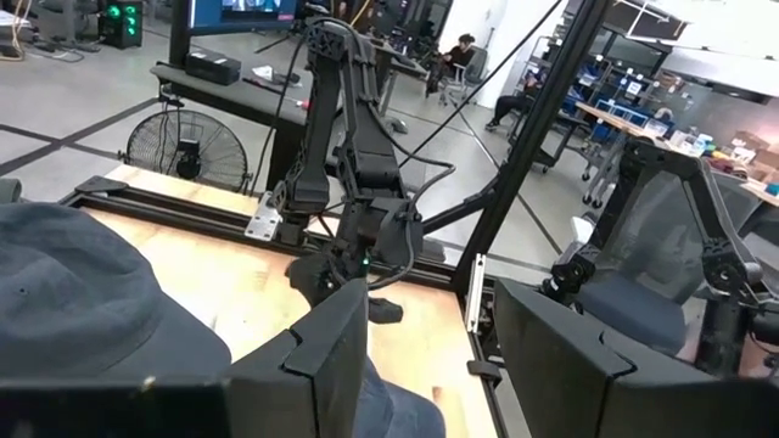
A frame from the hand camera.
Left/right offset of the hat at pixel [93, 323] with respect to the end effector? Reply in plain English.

My estimate is 21.1 cm left.

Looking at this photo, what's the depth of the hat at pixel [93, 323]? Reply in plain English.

26.1 cm from the camera.

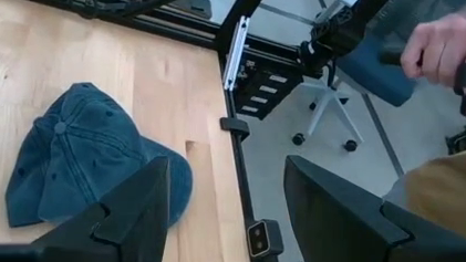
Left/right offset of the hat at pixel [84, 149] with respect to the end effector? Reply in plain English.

My estimate is 14.7 cm left.

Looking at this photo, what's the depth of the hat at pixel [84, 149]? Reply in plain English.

45.3 cm from the camera.

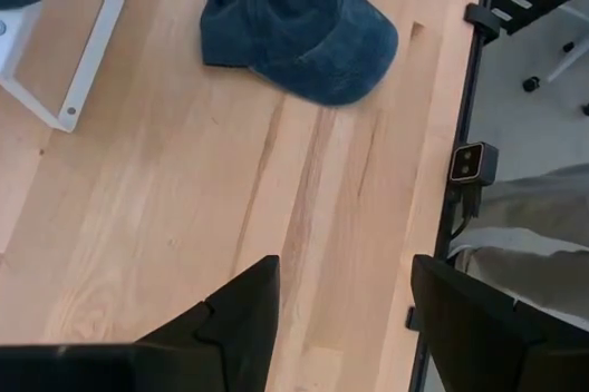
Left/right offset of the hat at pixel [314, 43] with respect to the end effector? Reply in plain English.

My estimate is 0.8 cm left.

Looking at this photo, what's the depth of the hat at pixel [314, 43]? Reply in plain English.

36.3 cm from the camera.

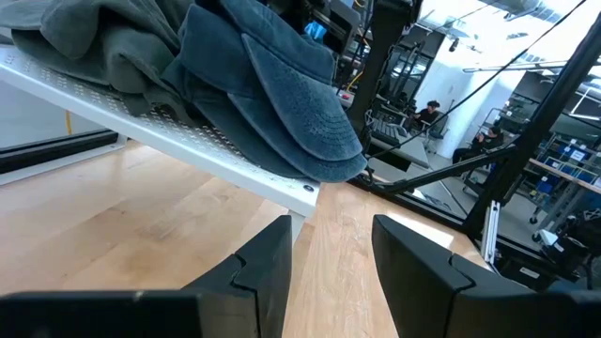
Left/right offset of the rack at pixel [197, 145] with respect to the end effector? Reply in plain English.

My estimate is 9.5 cm left.

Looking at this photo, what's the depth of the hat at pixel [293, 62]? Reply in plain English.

25.3 cm from the camera.

